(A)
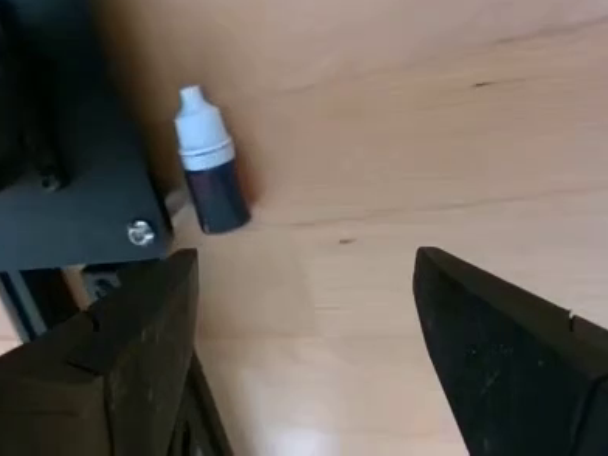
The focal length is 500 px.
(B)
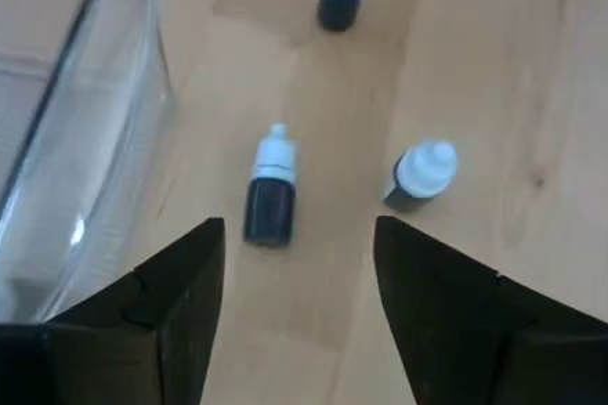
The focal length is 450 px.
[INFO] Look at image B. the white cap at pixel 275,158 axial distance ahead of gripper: 69 mm
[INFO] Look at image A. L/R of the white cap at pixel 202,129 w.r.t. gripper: left
